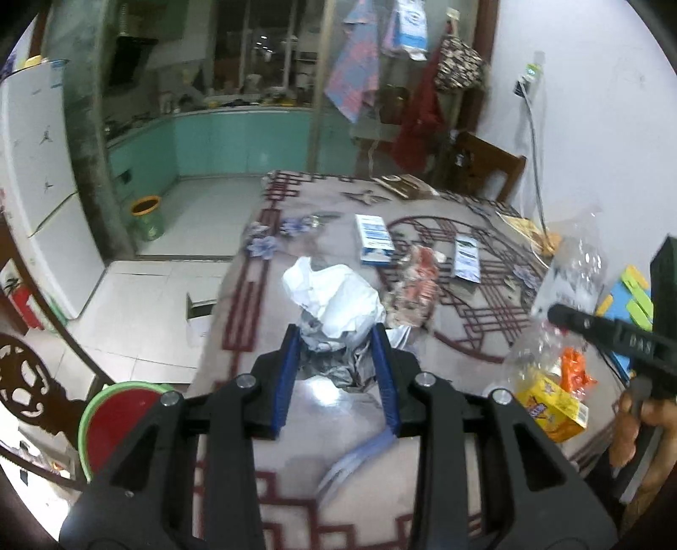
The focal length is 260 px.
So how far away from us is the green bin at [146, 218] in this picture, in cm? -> 145.0cm
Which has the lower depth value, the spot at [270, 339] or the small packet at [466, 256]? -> the spot at [270, 339]
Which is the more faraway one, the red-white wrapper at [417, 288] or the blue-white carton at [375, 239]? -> the blue-white carton
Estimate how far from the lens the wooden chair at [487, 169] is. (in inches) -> 36.4in
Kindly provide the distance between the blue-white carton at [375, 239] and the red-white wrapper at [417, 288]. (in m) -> 0.146m
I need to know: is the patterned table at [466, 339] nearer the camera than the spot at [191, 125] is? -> yes
